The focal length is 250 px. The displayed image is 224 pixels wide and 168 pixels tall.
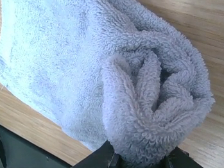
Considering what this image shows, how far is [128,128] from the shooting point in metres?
0.099

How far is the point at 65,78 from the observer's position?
0.182 m

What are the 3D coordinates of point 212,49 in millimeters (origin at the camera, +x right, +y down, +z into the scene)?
(53, -18, 127)

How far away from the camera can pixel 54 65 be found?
184mm

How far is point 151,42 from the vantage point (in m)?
0.126

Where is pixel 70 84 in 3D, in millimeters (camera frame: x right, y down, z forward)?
(-28, 1, 178)

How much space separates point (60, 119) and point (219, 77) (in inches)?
4.93

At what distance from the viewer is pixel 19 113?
28.1 centimetres

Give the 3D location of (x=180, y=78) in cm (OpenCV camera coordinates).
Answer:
(3.4, -0.3, 12.1)

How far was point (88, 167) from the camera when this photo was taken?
0.272ft

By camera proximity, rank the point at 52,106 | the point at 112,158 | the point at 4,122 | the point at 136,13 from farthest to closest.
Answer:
the point at 4,122, the point at 52,106, the point at 136,13, the point at 112,158

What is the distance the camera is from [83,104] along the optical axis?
173 mm

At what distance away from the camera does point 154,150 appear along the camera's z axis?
96 millimetres

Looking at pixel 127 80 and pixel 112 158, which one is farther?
pixel 127 80

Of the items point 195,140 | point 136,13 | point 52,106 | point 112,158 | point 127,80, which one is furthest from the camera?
point 52,106

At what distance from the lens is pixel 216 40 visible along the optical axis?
0.407 feet

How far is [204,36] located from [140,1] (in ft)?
0.131

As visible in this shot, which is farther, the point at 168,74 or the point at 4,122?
the point at 4,122

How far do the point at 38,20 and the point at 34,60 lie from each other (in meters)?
0.034

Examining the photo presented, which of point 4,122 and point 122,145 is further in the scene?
point 4,122

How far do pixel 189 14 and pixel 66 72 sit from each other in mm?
92

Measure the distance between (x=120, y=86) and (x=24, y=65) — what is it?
0.119 metres

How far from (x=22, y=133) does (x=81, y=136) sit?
0.136 meters
